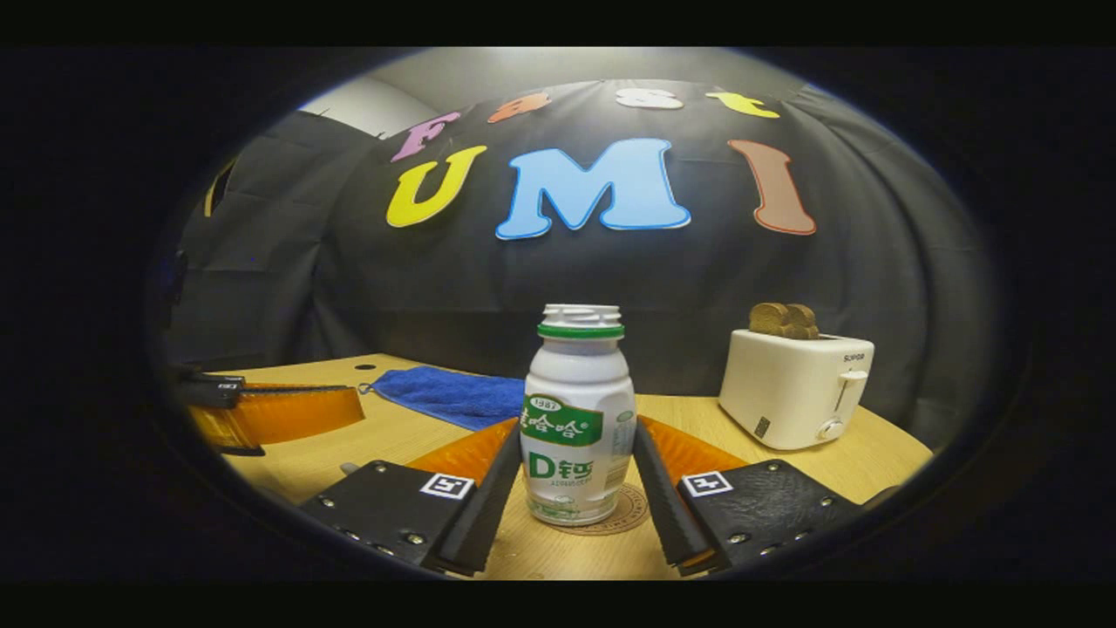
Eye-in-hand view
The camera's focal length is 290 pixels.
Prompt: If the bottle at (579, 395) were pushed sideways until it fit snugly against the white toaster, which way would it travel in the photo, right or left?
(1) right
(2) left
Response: 1

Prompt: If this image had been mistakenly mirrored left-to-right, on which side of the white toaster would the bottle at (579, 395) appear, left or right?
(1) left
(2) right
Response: 2

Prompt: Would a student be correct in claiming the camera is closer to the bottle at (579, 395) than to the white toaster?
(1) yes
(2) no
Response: 1

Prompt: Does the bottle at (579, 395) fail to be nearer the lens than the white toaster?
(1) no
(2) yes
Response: 1

